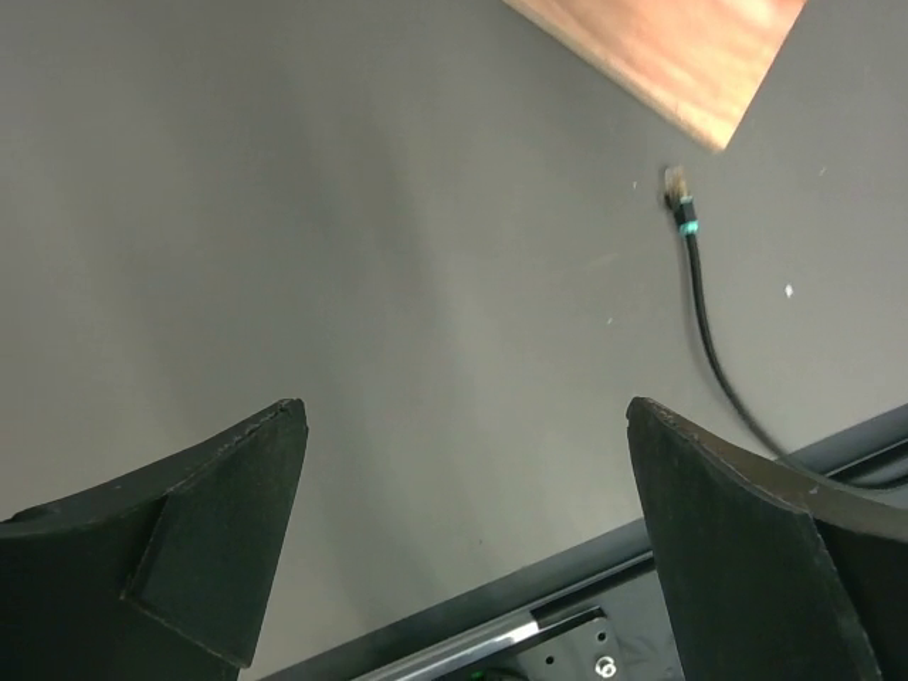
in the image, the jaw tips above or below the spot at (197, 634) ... above
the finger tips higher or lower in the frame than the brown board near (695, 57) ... lower
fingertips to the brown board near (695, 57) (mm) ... 331
